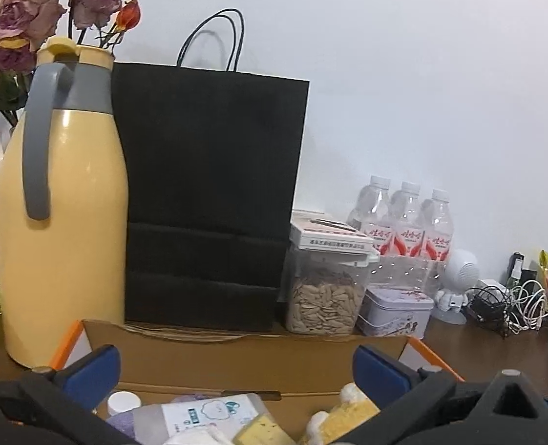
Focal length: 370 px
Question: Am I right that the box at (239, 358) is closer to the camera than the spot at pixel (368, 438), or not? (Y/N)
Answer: N

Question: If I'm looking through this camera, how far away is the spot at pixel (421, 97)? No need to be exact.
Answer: approx. 58 cm

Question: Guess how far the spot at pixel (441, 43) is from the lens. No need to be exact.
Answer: approx. 57 cm

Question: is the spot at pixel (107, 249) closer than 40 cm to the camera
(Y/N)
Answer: Y

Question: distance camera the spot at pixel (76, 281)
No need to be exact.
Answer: approx. 29 cm

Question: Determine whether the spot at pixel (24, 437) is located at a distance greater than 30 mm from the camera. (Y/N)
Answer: Y

